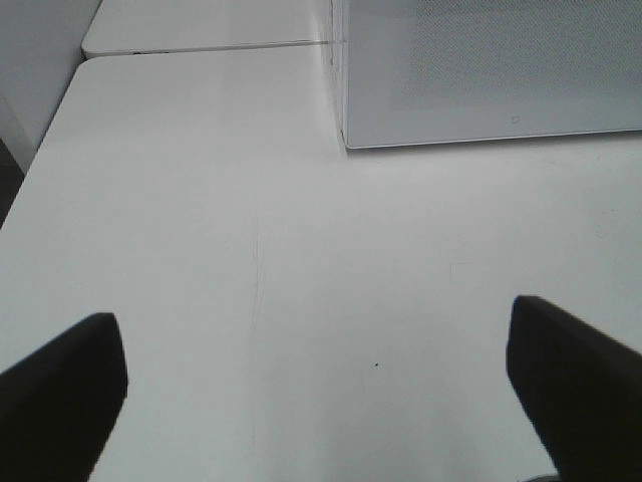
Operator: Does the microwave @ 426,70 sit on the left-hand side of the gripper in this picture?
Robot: no
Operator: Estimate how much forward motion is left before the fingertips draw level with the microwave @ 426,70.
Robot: Close to 37.5 cm.
